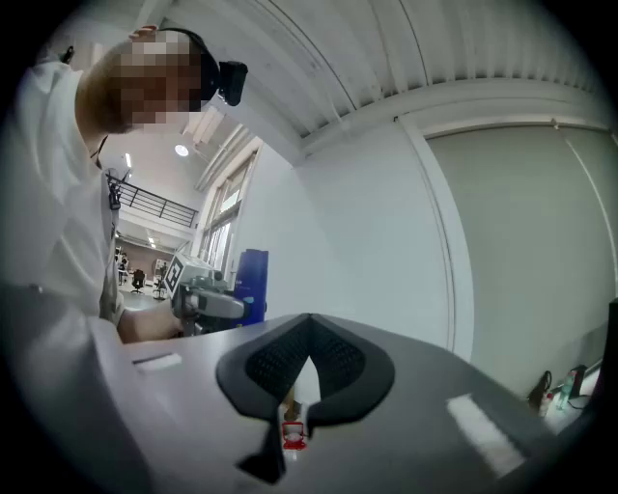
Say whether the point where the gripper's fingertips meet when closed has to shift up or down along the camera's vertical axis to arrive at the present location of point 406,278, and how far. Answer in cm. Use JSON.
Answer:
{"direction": "down", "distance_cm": 12.5}

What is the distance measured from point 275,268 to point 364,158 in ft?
3.786

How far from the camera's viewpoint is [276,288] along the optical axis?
1153mm

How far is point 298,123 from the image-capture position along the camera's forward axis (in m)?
1.259

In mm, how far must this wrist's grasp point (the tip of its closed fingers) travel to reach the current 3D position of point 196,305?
189

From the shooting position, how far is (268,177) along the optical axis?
177.3 centimetres

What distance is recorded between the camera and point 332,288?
0.880 m

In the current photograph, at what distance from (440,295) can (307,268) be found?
0.815 m

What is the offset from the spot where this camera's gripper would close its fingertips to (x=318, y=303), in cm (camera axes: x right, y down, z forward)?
(6.5, 33.6, 80.2)

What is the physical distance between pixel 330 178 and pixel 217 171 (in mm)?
4703

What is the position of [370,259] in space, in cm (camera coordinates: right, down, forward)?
(35.1, 8.7, 79.8)

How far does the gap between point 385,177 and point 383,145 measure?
1.050ft

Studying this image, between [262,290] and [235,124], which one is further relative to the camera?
[235,124]

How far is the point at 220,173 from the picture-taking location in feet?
12.819

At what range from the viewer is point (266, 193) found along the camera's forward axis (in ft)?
5.441

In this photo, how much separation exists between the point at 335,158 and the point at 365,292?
1108 mm

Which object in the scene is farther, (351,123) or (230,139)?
(230,139)

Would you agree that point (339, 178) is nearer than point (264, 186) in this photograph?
Yes

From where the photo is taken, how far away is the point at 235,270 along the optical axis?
1.569 meters

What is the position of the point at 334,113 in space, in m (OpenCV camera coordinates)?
(0.215, -1.113, 0.983)

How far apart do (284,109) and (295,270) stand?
1544mm

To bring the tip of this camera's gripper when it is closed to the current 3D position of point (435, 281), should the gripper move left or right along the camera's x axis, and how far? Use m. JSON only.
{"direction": "right", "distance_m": 0.625}

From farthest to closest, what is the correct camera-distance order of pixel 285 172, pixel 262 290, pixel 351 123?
pixel 285 172
pixel 351 123
pixel 262 290

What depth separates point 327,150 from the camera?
4.128ft

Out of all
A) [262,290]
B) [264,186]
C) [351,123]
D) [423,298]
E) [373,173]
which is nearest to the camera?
[262,290]

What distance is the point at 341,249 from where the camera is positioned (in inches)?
36.18

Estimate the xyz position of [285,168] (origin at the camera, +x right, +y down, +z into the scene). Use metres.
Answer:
(-0.282, -0.891, 1.590)
